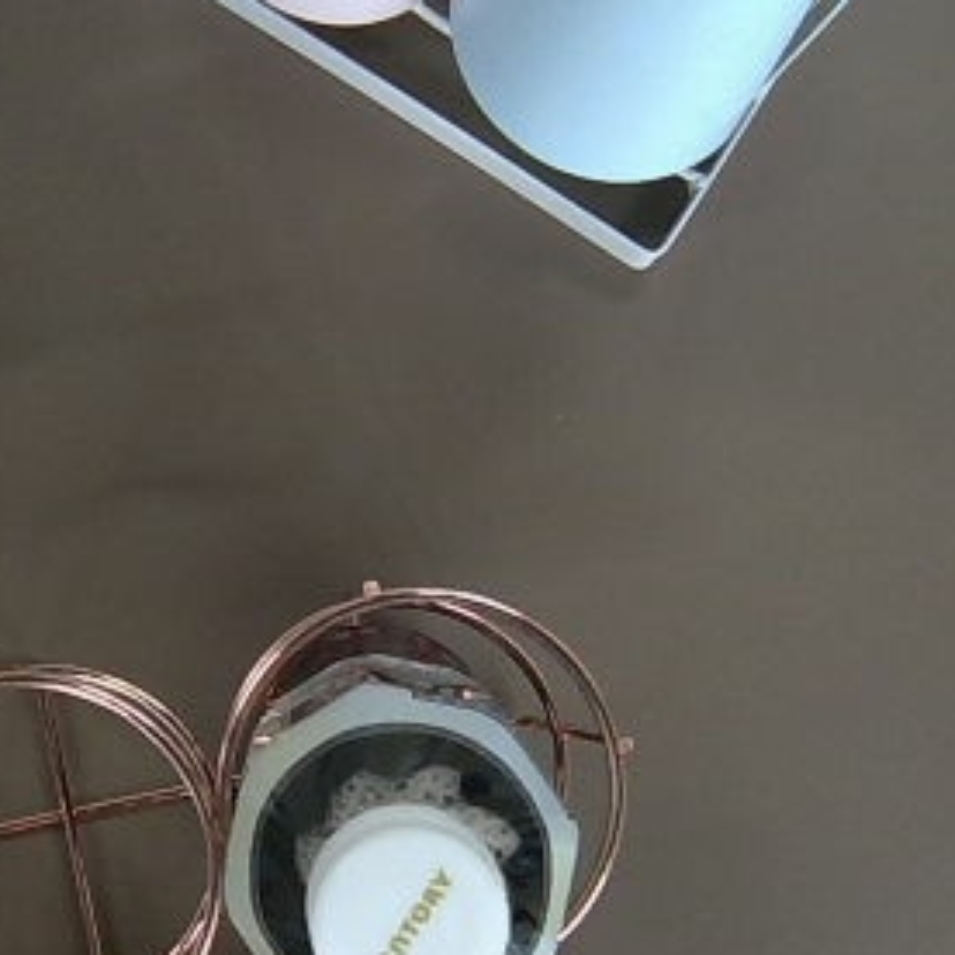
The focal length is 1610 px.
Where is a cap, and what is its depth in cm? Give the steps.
Location: (403, 887)
Edges: (311, 945), (501, 881)
Apparent size = sqrt((501 - 311)**2 + (945 - 881)**2) = 200 px
Real size ~ 3.0 cm
Distance = focal length * real size / apparent size = 1610 * 3.0 / 200 = 24.1 cm
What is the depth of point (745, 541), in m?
0.467
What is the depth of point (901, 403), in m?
0.470
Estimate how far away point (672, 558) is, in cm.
46.6
